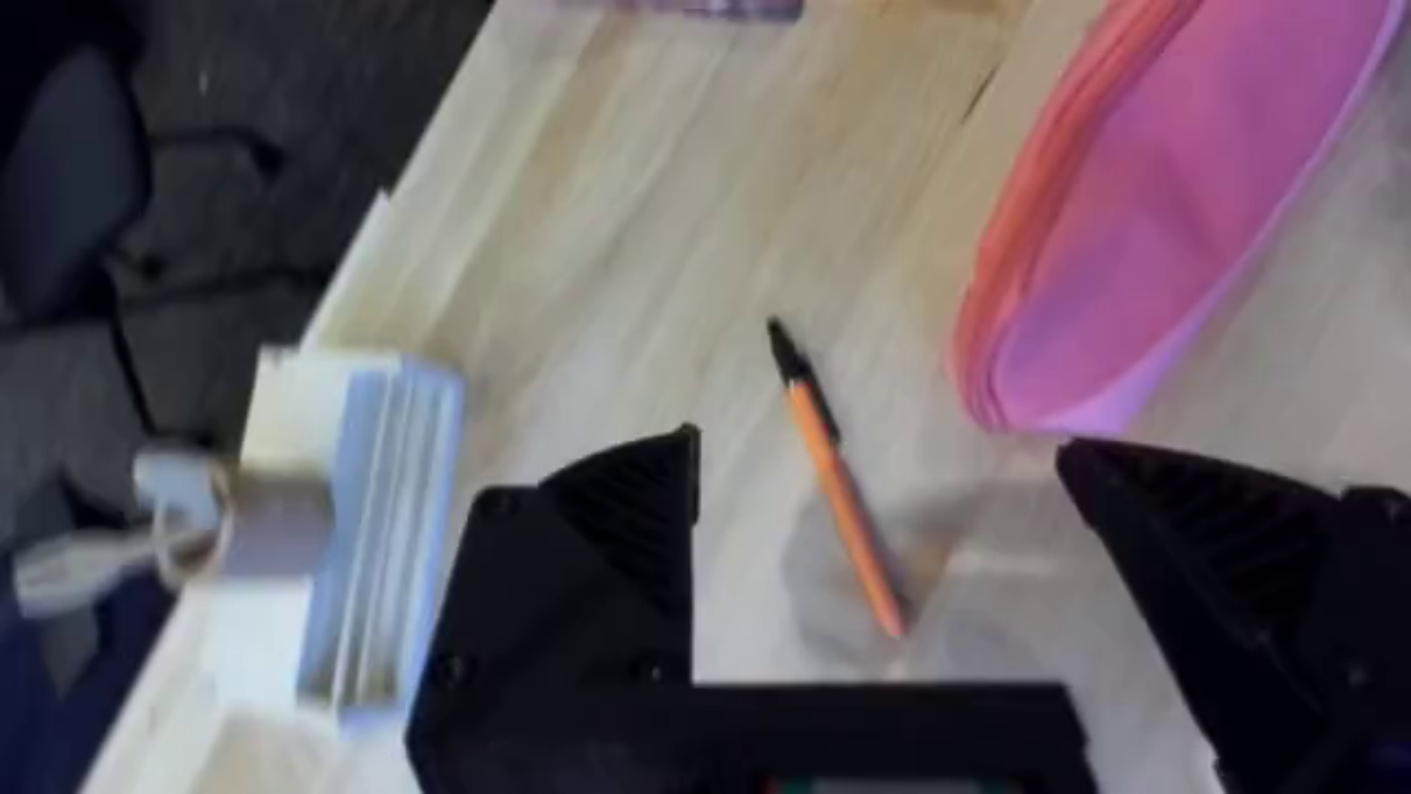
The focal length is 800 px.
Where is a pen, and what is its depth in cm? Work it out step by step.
Pixel: (810, 411)
Endpoints: (775, 319), (899, 635)
Size in pixels = sqrt((899 - 775)^2 + (635 - 319)^2) = 339 px
Physical size ≈ 15.3 cm
Distance = focal length * physical size / size in pixels = 800 * 15.3 / 339 = 36.1 cm
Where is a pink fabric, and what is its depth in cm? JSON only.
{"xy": [1213, 135], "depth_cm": 27.3}
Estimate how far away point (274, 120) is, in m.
2.042
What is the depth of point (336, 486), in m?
0.426
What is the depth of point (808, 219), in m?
0.396
